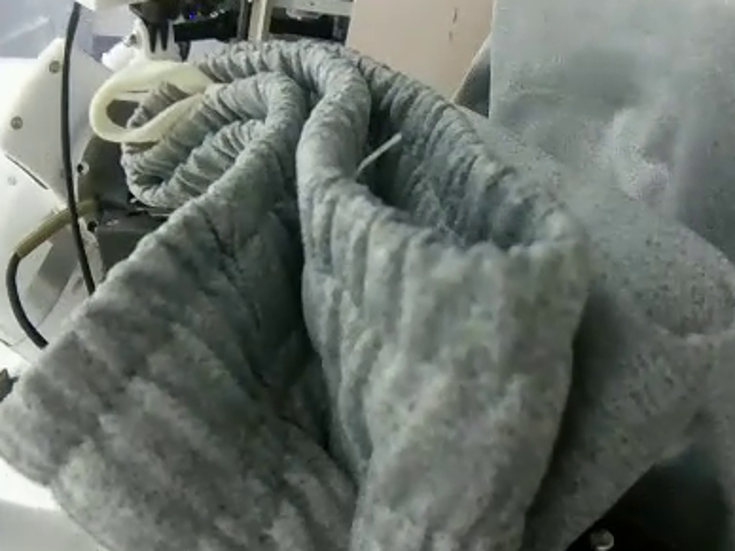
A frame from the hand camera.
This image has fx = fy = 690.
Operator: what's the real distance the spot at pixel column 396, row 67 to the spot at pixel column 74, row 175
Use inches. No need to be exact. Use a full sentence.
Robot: As the crow flies, the spot at pixel column 396, row 67 to the spot at pixel column 74, row 175 is 12 in.
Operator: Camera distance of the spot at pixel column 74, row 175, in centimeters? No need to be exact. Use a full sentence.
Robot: The camera is separated from the spot at pixel column 74, row 175 by 30 cm.
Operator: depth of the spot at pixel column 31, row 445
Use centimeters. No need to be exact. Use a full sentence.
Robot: The spot at pixel column 31, row 445 lies at roughly 9 cm from the camera.
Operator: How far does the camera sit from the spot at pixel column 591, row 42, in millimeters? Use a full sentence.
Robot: Along the camera's viewing axis, the spot at pixel column 591, row 42 is 248 mm out.
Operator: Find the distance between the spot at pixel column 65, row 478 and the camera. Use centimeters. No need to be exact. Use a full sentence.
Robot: Along the camera's viewing axis, the spot at pixel column 65, row 478 is 9 cm out.
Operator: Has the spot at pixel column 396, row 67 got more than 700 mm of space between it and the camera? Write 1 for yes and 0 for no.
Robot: 0
